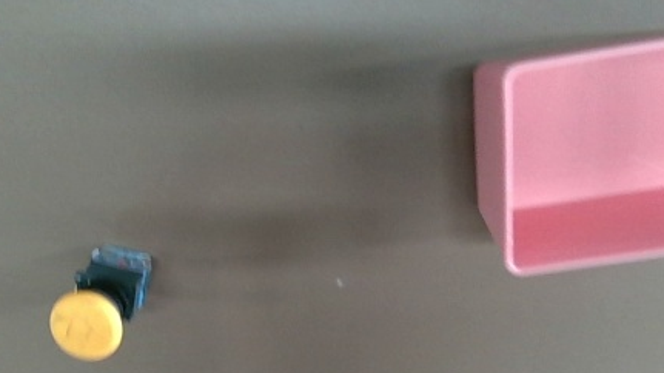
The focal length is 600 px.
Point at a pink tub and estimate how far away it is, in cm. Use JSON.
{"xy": [623, 153], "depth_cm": 36.0}
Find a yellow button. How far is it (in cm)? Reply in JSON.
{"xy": [85, 318], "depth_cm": 31.3}
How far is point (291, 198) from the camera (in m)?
0.372
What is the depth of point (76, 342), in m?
0.318
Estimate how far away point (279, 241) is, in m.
0.383
